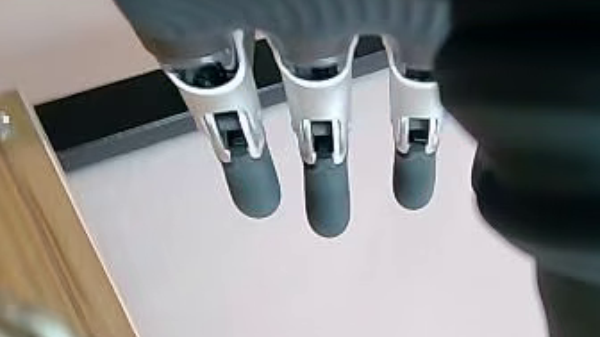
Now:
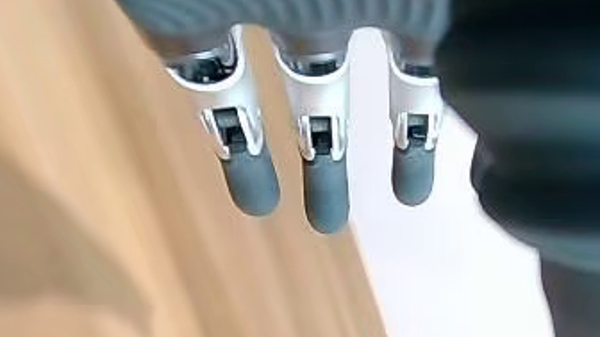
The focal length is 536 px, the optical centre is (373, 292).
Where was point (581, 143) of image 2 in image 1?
on the gripper
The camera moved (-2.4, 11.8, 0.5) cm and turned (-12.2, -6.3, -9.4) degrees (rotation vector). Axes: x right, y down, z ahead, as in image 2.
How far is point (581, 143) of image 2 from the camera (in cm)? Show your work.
Same point in image 1: it moves with the camera, so can't triangulate
Depth by eye ≈ 4.3 cm
